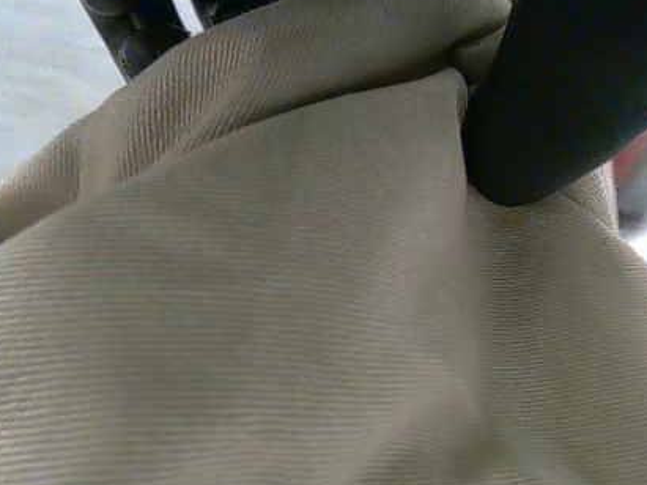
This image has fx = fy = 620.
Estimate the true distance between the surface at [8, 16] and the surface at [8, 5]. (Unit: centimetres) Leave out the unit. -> 1.4
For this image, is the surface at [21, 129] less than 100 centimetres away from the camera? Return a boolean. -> True
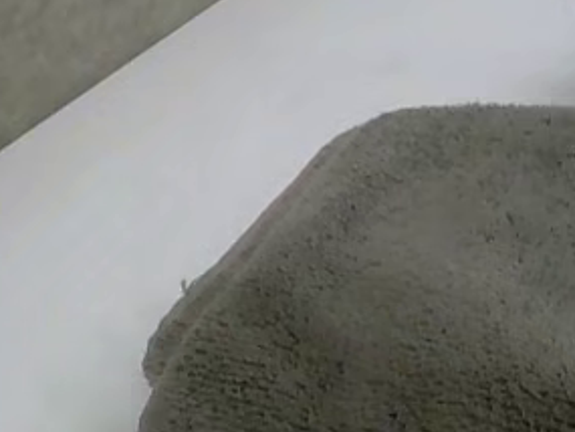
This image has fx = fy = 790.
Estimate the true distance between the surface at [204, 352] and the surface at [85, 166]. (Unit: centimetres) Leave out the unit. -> 33.2
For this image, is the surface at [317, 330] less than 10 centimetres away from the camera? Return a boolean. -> False
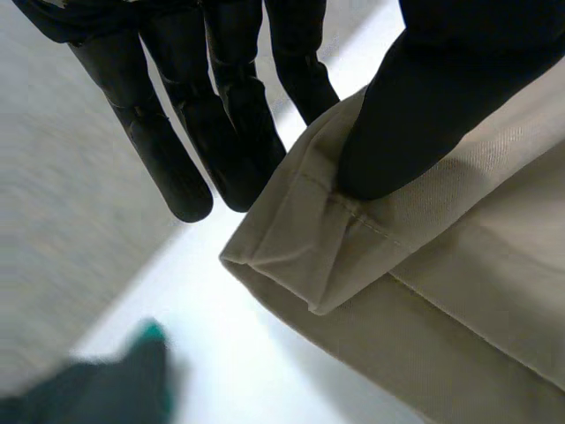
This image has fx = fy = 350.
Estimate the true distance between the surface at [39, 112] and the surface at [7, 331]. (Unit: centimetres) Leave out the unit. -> 34.8
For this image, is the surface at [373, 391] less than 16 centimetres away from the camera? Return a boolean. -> False
